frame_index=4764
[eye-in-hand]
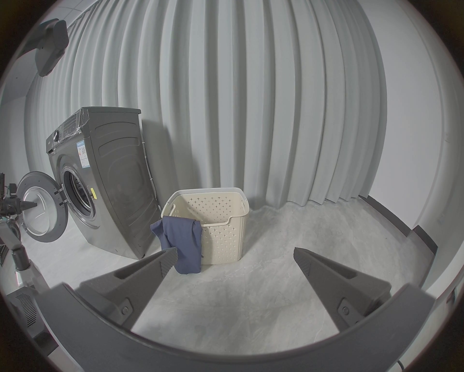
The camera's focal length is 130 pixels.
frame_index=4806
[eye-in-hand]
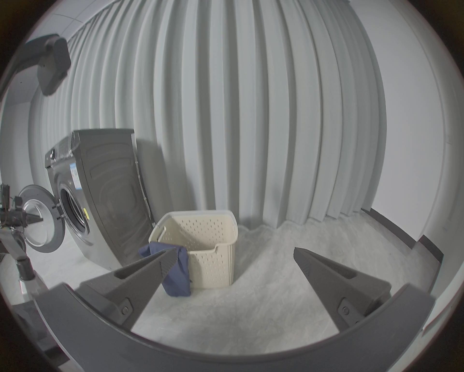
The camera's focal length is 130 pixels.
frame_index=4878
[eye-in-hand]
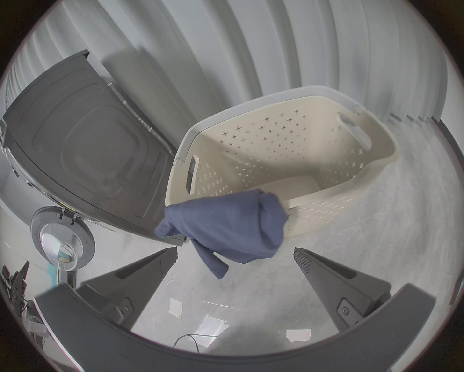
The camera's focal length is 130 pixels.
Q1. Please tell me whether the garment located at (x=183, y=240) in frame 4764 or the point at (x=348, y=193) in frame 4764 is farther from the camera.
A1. The point at (x=348, y=193) in frame 4764 is deeper.

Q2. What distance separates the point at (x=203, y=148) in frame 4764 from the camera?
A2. Roughly 82.7 cm.

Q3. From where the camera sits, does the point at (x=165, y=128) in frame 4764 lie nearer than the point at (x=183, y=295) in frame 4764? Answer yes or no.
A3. No.

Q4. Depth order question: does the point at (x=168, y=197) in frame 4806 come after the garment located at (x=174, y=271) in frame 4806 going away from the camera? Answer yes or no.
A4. Yes.

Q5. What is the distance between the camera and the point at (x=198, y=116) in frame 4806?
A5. Depth: 70.1 cm.

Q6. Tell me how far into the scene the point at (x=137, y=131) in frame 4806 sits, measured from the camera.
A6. Its depth is about 69.5 cm.

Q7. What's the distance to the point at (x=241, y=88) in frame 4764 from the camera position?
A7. About 68.4 cm from the camera.

